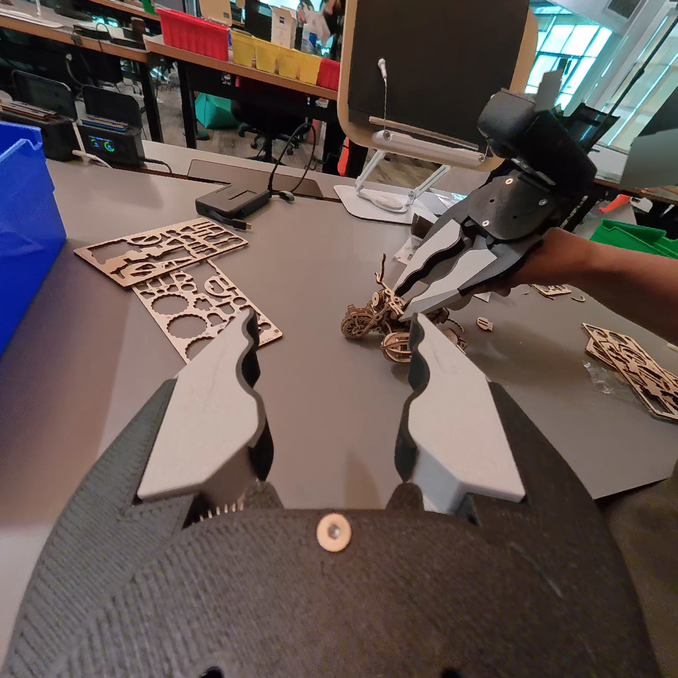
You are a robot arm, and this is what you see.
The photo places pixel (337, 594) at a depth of 4.3 cm.
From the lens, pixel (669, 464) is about 29.0 cm away.
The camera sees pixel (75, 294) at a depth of 26.8 cm.
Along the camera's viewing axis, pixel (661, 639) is 17.6 cm out.
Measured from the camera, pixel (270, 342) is 28.3 cm away.
